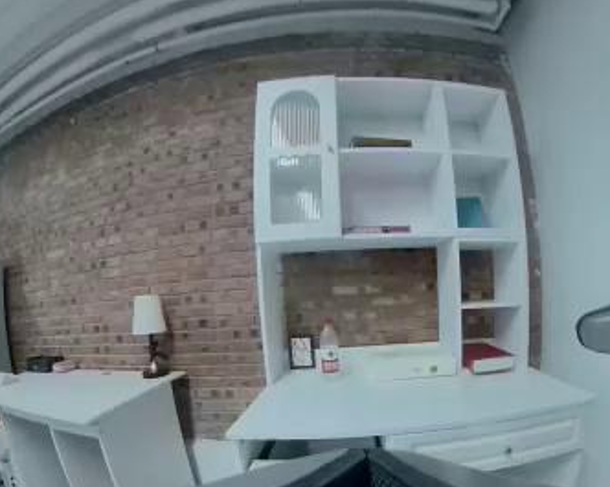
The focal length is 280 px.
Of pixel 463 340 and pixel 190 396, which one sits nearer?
pixel 463 340

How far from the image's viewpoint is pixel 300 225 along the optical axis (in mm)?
983

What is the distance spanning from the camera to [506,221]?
97.2cm

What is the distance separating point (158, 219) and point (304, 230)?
2.917ft

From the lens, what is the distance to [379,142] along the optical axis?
1.024 metres

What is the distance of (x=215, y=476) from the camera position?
3.770ft

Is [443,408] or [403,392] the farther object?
[403,392]

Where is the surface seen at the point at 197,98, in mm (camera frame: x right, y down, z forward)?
(-609, -821, 1546)

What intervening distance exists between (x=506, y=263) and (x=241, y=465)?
1.206m

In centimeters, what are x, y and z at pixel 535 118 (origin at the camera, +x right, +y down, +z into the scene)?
(118.0, -76.4, 118.8)

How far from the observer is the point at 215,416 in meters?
1.228

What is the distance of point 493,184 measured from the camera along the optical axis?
3.526 feet

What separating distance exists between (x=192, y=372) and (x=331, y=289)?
819mm

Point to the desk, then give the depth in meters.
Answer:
[401,399], 0.670 meters

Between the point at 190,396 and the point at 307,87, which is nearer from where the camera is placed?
the point at 307,87

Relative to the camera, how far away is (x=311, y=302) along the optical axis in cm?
124.9

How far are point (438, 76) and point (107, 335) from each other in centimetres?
231.6

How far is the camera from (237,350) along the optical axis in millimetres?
1266
